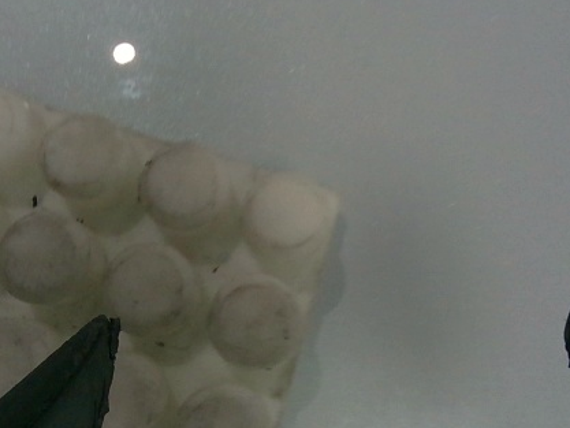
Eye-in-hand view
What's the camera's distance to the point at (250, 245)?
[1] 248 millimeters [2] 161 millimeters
2

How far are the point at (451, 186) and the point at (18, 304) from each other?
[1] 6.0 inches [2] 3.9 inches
1

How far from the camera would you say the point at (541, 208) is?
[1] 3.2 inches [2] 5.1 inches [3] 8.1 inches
3

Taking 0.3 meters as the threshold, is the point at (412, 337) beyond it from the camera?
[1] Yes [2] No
2

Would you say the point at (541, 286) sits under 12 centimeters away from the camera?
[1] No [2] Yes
1

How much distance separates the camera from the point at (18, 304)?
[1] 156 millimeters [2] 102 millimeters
1

